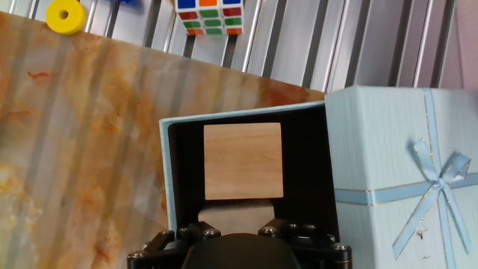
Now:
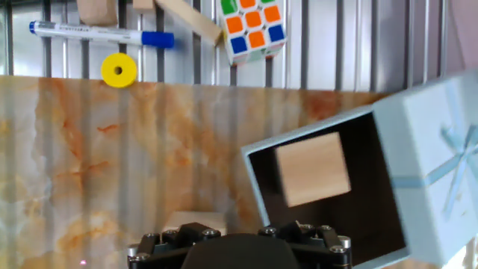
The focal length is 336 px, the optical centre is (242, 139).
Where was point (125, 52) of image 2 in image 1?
[78, 0]
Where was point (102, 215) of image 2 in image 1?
[8, 170]
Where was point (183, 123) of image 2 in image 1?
[120, 87]
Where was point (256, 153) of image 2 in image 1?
[177, 126]
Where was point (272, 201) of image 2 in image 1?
[186, 189]
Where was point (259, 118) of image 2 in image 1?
[208, 99]
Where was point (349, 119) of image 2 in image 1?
[295, 109]
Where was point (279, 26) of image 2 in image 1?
out of view
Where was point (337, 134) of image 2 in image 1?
[278, 125]
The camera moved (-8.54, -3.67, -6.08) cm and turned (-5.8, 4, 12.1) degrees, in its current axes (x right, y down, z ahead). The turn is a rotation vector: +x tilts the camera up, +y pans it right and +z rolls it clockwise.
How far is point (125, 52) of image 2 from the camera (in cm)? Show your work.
Same point in image 1: (78, 0)
Lens distortion: small
Without the rotation = (78, 0) rotated by (5.8, -4, -12.1) degrees = (8, -4)
Disparity in x = 8 - 125 = -117 px
Pixels from centre = 8 - 242 = -234 px
Depth = (focal length * move right - pixels from centre * move ahead) / disparity = (336 * (-8.54) - (-234) * (-6.08)) / (-117) = (-2869.44 - 1422.72) / (-117) = -4292.16 / (-117) = 36.7 cm
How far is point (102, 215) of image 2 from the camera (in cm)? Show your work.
Same point in image 1: (8, 170)
Lens distortion: small
Without the rotation = (8, 170) rotated by (5.8, -4, -12.1) degrees = (-17, 190)
Disparity in x = -17 - 102 = -119 px
Pixels from centre = -17 - 242 = -259 px
Depth = (focal length * move right - pixels from centre * move ahead) / disparity = (336 * (-8.54) - (-259) * (-6.08)) / (-119) = (-2869.44 - 1574.72) / (-119) = -4444.16 / (-119) = 37.3 cm
